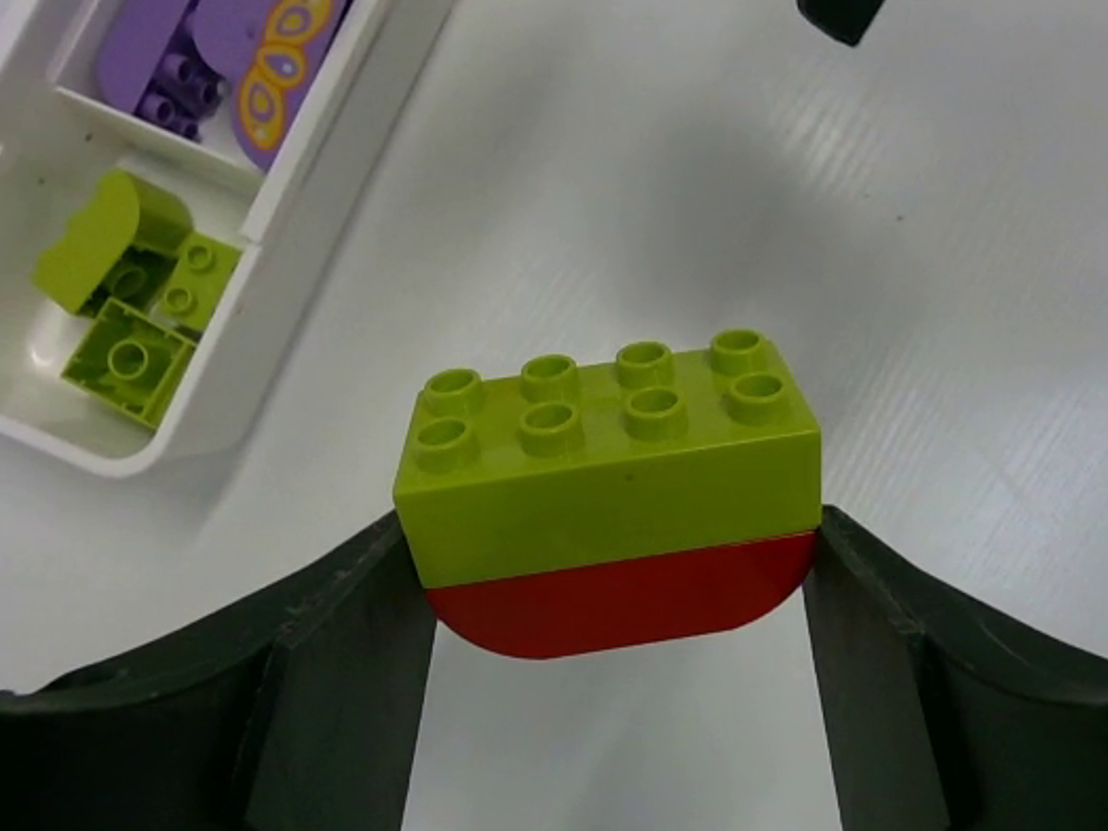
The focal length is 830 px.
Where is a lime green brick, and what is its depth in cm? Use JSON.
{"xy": [651, 452], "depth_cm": 12.2}
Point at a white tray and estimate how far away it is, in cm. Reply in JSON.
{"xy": [51, 136], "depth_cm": 27.0}
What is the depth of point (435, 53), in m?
0.312
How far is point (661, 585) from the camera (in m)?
0.131
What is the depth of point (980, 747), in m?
0.067
